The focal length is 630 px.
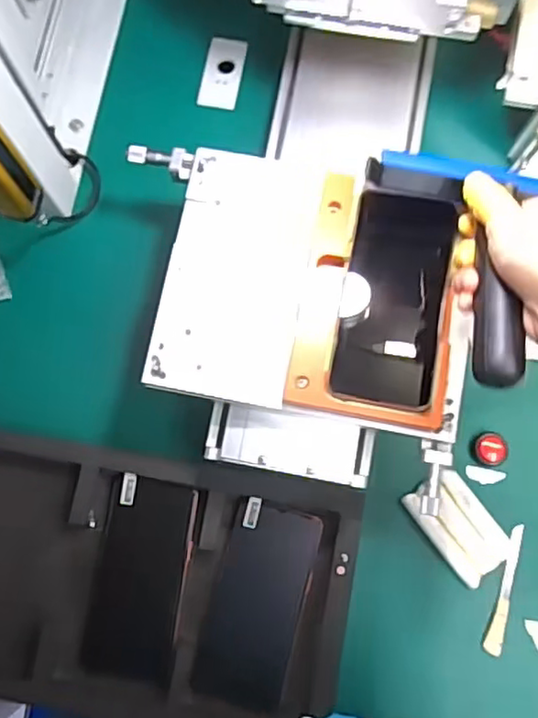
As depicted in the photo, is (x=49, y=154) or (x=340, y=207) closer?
(x=340, y=207)

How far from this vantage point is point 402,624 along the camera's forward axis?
0.56 metres

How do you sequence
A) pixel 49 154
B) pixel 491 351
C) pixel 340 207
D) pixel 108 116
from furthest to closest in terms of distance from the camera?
pixel 108 116 → pixel 49 154 → pixel 340 207 → pixel 491 351

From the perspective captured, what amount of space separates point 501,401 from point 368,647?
0.25 meters

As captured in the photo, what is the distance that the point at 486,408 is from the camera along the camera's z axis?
57.8 centimetres

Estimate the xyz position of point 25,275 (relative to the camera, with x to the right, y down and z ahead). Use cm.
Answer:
(-23.4, -8.0, 60.0)

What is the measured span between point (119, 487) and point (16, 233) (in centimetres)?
26.2

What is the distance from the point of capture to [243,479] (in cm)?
55.0

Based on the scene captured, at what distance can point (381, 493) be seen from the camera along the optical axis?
0.58 m

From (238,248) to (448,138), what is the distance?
0.27m

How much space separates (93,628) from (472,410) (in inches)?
15.31

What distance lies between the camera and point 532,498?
1.857ft

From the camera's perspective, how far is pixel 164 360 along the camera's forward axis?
47.6cm

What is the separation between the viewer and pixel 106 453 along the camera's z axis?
21.87 inches

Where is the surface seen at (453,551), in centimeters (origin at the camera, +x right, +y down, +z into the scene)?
(16.2, 17.0, 55.2)

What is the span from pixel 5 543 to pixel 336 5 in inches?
19.65

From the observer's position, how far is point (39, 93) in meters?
0.54

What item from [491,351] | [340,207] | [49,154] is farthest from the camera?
[49,154]

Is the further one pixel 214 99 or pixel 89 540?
pixel 214 99

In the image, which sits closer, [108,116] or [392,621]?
[392,621]

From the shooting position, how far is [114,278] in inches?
24.36

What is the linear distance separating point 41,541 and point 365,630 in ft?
0.98

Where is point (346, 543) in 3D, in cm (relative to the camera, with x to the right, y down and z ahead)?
(6.6, 15.7, 53.1)
